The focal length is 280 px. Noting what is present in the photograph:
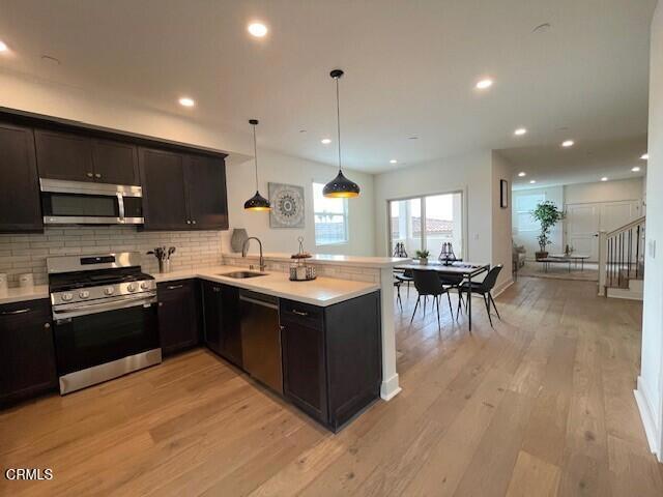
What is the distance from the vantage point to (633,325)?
11.7 ft

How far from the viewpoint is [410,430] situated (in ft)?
6.20

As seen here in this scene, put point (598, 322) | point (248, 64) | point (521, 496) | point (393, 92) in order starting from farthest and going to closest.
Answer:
point (598, 322)
point (393, 92)
point (248, 64)
point (521, 496)

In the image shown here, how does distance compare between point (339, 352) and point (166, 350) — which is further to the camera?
point (166, 350)

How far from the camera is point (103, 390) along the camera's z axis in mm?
2492

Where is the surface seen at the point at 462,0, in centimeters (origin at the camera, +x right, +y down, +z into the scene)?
(81, -153, 175)

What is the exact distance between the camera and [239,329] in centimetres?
264

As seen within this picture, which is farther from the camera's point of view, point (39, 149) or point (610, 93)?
point (610, 93)

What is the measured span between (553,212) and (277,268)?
10224mm

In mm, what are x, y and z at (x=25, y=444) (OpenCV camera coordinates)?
(-2016, 1293, 1871)

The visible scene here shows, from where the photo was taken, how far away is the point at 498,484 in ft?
4.86

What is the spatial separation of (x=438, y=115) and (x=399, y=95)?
2.76ft

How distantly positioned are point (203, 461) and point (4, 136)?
307 centimetres

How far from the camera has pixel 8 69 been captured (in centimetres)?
230

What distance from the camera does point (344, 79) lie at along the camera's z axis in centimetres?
263

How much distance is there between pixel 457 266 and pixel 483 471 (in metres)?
2.88

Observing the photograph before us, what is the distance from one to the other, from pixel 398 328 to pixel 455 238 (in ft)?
10.8

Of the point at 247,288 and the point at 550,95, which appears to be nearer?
the point at 247,288

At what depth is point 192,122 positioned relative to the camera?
3.39 metres

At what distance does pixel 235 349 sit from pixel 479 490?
2.13 metres

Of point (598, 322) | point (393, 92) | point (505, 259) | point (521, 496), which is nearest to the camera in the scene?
point (521, 496)

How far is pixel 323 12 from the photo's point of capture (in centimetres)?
183

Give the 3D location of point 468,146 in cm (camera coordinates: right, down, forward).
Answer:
(240, -179, 498)
